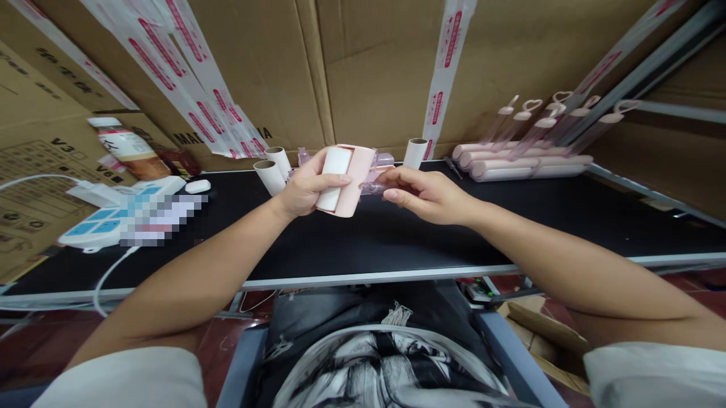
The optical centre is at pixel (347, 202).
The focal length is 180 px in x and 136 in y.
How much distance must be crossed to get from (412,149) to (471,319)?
1.715 feet

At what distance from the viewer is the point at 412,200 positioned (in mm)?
213

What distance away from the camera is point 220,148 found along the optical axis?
0.454 metres

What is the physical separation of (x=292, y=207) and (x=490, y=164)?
42.9 centimetres

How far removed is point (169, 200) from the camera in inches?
14.32

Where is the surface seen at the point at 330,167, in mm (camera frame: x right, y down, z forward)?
(-21, -58, 221)

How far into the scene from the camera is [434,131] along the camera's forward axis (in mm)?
452

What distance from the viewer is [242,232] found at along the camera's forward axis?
223 mm

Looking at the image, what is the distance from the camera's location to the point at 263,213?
0.750ft

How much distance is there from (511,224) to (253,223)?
31.0 centimetres

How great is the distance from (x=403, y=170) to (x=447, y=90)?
13.38 inches

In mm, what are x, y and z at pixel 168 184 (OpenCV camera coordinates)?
(-425, -59, 428)

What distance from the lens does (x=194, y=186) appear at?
43.1 cm

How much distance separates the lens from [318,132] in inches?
17.03

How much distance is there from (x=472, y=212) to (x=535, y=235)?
8.1 cm

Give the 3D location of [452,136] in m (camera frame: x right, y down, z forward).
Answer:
(0.269, -0.227, 0.463)

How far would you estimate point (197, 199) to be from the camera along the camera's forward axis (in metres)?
0.387
